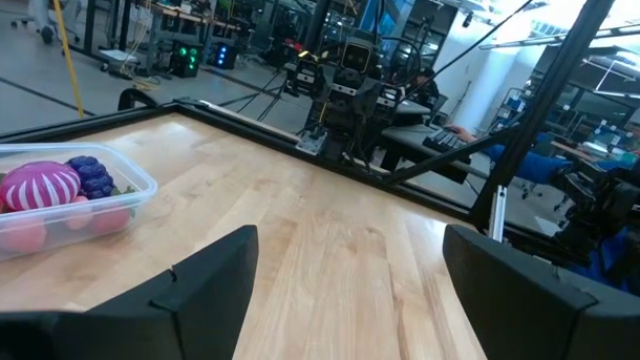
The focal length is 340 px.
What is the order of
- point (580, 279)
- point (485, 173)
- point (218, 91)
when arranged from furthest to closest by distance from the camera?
point (218, 91) > point (485, 173) > point (580, 279)

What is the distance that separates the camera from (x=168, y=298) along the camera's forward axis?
0.061 m

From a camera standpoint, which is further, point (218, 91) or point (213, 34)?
point (213, 34)

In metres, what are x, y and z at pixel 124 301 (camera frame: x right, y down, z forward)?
(-0.035, 0.022, 0.060)

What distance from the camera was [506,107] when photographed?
3914 mm

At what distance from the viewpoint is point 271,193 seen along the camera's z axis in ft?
1.763

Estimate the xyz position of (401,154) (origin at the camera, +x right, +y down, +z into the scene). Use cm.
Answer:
(26.0, -8.0, 108.3)

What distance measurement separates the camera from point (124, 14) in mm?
3532

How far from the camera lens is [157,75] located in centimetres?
380.3

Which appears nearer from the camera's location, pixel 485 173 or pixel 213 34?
pixel 485 173

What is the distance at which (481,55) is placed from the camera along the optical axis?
3.947m

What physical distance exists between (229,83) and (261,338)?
451.5 centimetres

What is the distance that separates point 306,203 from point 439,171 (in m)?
0.609

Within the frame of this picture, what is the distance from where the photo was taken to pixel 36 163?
0.308 metres

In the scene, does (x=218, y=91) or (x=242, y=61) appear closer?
(x=218, y=91)

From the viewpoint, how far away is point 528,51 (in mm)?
3783

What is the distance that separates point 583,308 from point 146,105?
756 millimetres

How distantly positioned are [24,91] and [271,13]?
2.881m

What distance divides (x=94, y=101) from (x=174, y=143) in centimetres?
264.2

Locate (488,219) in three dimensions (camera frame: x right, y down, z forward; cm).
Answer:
(35.9, 8.5, 71.6)

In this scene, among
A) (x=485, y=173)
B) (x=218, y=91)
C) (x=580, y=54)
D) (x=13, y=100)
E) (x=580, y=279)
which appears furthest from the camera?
(x=218, y=91)

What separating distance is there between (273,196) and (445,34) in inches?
175.85

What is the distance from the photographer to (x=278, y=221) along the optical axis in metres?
0.467
